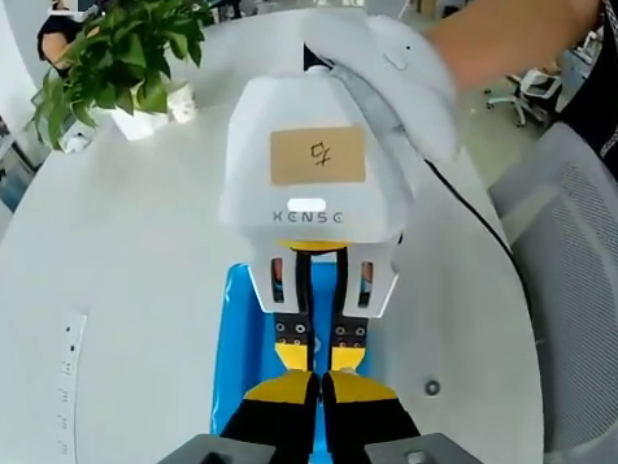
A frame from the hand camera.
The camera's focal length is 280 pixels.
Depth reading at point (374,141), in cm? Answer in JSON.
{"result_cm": 7.1}
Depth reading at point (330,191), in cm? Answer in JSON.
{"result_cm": 7.0}
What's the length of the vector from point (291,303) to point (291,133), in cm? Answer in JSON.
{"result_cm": 10.9}
